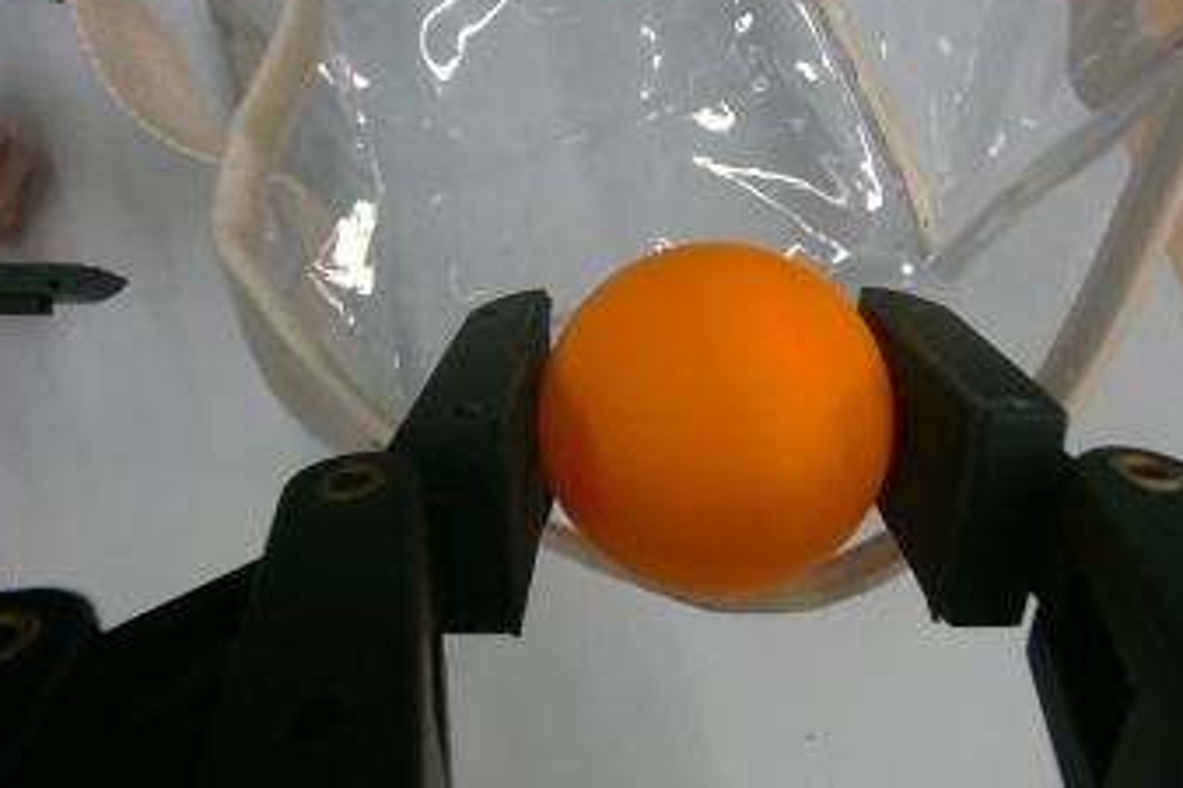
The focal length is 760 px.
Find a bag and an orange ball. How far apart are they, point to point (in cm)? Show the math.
Bag: pixel (922, 113), depth ≈ 31.6 cm
Orange ball: pixel (715, 404), depth ≈ 8.4 cm
Offset across the image ≈ 15.3 cm
Depth offset = 31.6 - 8.4 = 23.2 cm
Straight-line distance = √(offset across the image² + depth offset²) = √(15.3² + 23.2²) = 27.8 cm
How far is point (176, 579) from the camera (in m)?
0.302
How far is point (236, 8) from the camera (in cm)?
32.5
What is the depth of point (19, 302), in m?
0.229
